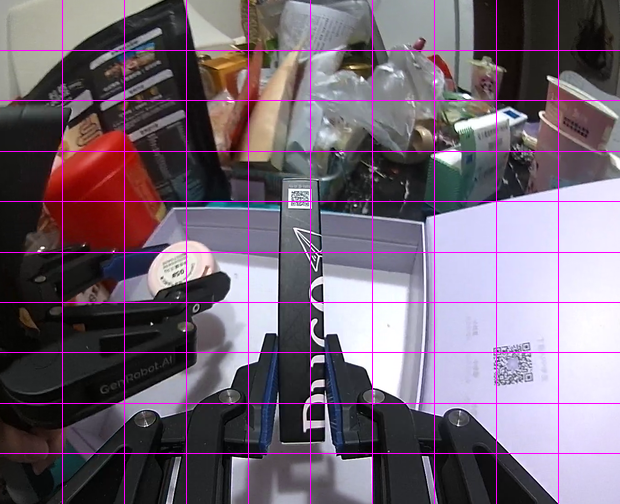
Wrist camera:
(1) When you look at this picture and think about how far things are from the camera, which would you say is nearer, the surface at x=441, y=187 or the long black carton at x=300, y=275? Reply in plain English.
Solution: The long black carton at x=300, y=275, by the look of it.
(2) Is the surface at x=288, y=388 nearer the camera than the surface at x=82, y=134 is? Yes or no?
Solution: Yes
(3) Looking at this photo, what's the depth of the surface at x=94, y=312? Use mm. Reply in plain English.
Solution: It's 91 mm away.
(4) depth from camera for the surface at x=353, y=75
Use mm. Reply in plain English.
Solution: It's roughly 209 mm from the lens.
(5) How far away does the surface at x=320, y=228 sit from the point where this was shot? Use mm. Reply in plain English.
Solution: I'd estimate 122 mm.
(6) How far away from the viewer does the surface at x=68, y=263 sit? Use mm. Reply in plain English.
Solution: Looks like 118 mm.
